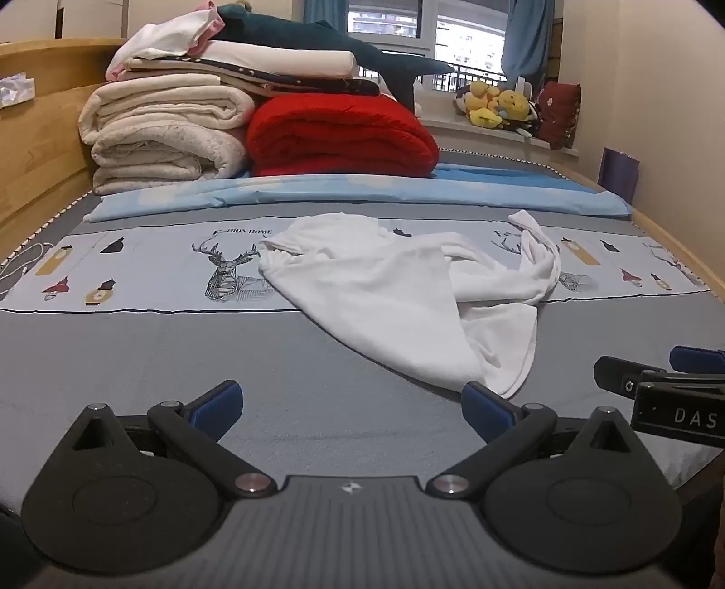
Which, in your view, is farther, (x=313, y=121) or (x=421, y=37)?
(x=421, y=37)

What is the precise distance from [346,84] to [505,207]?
1.974 ft

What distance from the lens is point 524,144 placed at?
4.530ft

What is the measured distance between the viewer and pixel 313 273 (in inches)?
18.69

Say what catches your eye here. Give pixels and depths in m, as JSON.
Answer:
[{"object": "red quilt", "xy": [340, 135], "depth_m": 0.861}, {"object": "plush shark", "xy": [326, 41], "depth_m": 0.862}, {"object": "small white garment", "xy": [399, 298], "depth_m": 0.426}]

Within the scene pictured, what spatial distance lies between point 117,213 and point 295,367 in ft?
2.376

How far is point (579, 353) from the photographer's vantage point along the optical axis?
396 mm

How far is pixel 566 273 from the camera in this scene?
0.574m

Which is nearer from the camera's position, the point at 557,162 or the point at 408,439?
the point at 408,439

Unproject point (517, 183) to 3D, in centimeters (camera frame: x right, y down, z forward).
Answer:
(58.4, -42.5, 104.1)

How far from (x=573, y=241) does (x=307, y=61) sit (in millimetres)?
903

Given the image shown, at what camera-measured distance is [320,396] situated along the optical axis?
1.113 feet

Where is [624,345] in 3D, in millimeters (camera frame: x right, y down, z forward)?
(434, 67, 405)

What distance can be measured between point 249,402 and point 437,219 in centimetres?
58.9

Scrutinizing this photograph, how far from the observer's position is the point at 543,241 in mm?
660

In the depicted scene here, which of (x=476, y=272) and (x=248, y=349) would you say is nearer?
(x=248, y=349)

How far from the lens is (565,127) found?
128.3cm

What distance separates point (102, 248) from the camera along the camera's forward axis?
58.1 centimetres
